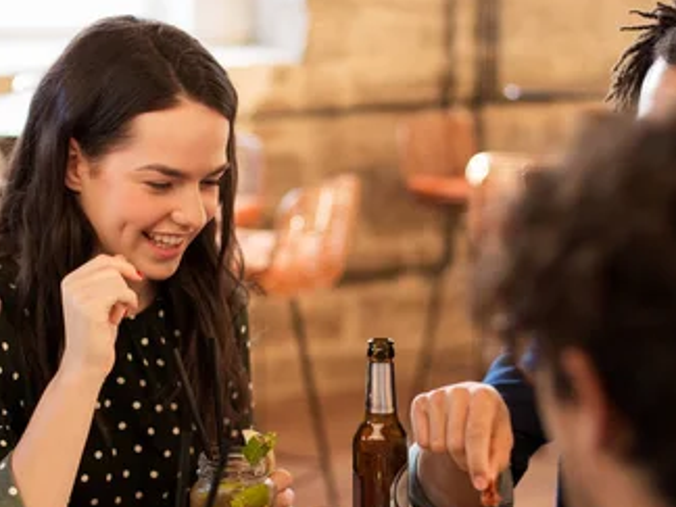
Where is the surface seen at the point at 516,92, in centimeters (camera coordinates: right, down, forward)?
(60, -54, 523)

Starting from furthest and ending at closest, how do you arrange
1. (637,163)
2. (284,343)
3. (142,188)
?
1. (284,343)
2. (142,188)
3. (637,163)

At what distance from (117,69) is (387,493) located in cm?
74

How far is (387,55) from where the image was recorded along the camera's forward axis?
514 centimetres

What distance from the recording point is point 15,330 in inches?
80.8

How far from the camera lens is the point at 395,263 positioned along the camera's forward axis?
5.26 metres

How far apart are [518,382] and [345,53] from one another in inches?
122

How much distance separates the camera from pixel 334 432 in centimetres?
482

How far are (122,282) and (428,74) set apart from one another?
135 inches

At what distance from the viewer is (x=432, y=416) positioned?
1822 millimetres

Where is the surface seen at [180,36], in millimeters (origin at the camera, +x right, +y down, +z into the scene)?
(-226, -311, 2217)

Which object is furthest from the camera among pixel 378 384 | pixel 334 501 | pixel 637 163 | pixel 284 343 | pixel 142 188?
pixel 284 343

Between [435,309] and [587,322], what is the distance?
454 centimetres

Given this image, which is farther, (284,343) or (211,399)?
(284,343)

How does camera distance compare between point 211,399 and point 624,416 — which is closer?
point 624,416

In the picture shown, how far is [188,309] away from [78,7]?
3197mm

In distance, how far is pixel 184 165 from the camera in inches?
83.9

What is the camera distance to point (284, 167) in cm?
504

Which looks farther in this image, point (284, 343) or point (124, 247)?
point (284, 343)

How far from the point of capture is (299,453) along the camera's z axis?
4622 mm

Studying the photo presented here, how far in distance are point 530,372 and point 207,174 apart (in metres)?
1.25

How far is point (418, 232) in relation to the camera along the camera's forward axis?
5274mm

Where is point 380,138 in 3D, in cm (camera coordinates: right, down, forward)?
(14, -38, 518)
